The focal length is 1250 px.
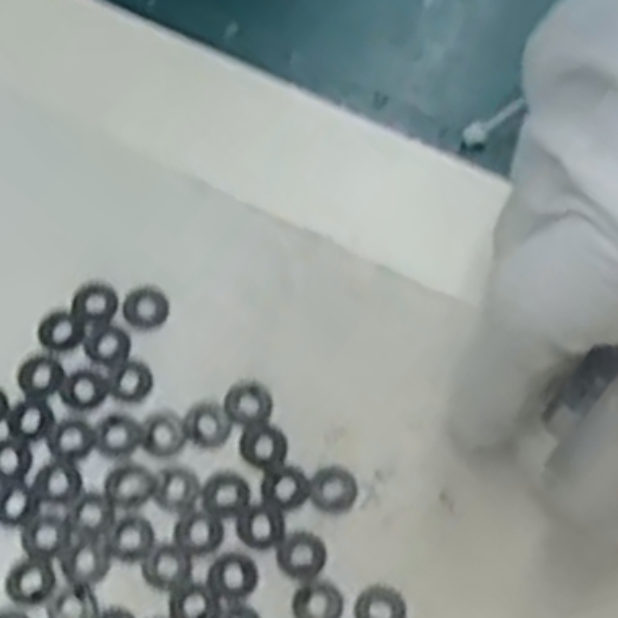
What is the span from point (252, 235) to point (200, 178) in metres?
0.020

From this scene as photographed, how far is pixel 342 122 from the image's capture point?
31.4 cm

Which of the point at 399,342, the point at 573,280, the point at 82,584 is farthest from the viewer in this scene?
the point at 399,342

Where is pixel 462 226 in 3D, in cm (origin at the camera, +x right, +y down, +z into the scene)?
(3.6, -1.9, 30.1)

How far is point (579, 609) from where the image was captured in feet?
0.870

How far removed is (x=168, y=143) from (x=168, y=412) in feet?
0.231

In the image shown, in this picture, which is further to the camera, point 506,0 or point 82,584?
point 506,0

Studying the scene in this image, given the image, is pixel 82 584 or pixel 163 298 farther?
pixel 163 298

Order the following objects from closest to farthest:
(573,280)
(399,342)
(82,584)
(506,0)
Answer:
(573,280), (82,584), (399,342), (506,0)

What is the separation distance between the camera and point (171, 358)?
0.283m

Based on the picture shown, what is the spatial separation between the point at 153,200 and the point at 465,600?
11.8cm

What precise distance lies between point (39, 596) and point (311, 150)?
4.97 inches

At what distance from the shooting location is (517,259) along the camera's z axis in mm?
232

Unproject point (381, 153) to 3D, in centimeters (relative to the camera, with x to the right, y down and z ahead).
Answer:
(1.7, -3.8, 31.0)

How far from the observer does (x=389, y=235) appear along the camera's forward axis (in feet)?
0.982

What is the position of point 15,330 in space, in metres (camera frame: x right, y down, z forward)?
(-0.067, 0.005, 0.282)

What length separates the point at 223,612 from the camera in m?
0.259

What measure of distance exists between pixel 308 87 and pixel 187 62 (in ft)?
0.101

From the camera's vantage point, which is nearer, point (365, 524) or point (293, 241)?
point (365, 524)

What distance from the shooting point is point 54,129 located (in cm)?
30.4

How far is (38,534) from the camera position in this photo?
10.34 inches

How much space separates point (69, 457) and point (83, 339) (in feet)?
0.093

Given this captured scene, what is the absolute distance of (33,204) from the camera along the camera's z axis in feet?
0.963
